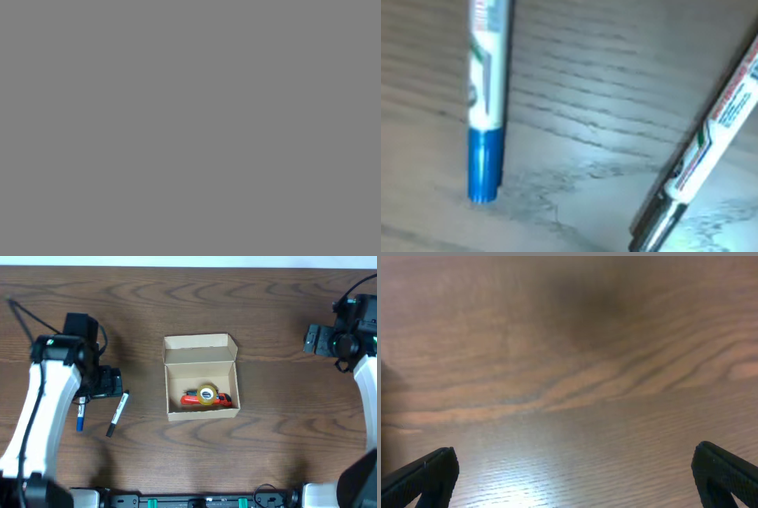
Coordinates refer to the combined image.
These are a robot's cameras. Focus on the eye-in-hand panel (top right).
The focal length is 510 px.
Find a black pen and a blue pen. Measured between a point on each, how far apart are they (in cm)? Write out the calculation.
Black pen: at (719, 119), depth ~ 21.8 cm
Blue pen: at (489, 43), depth ~ 21.0 cm
Difference in the image plane ~ 10.1 cm
Depth difference = 21.8 - 21.0 = 0.8 cm
Total distance = sqrt(difference in the image plane**2 + depth difference**2) = sqrt(10.1**2 + 0.8**2) = 10.1 cm
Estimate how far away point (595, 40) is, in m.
0.22
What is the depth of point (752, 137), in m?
0.23
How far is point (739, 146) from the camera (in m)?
0.24
